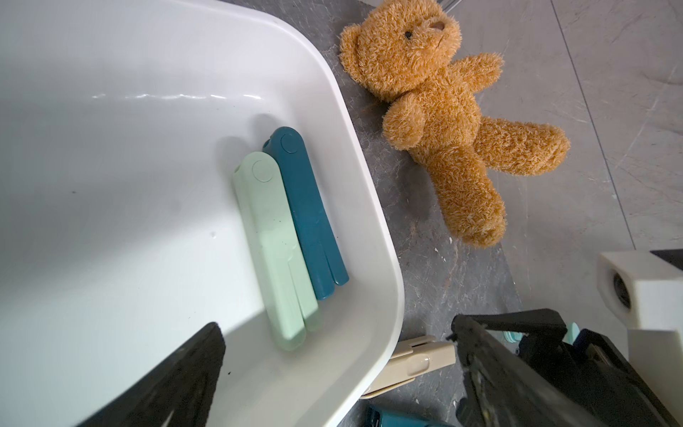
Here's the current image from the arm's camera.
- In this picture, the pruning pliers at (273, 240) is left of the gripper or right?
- Left, I think.
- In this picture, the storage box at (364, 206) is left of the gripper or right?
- Right, I think.
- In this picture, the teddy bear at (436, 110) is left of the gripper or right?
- Right, I think.
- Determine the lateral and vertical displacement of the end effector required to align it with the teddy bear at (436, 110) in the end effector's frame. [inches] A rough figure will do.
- It's 5 in right and 2 in up in the gripper's frame.
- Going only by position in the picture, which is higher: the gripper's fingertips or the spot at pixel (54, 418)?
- In the picture, the gripper's fingertips appear higher than the spot at pixel (54, 418).
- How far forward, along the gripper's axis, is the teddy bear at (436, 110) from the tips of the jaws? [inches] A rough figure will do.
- Estimated 10 in.
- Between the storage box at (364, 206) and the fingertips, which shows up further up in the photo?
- In the photo, the storage box at (364, 206) appears further up.
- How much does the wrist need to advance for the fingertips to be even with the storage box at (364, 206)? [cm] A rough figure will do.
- Around 10 cm forward.
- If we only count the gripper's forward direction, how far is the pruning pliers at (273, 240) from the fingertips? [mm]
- 84 mm ahead.
